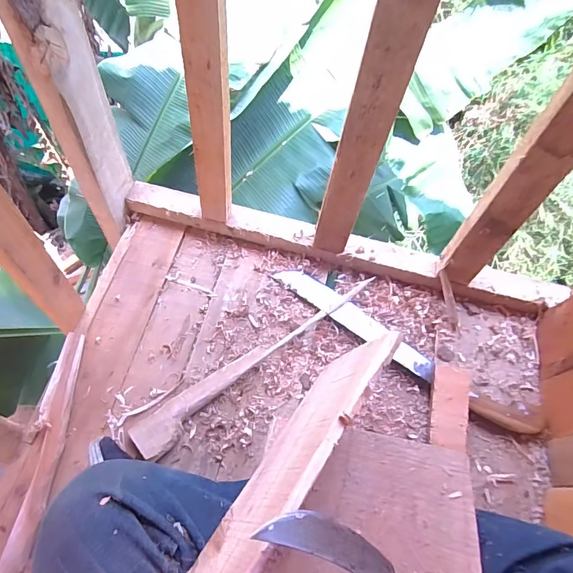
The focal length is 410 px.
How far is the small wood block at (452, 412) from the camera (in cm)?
56.8
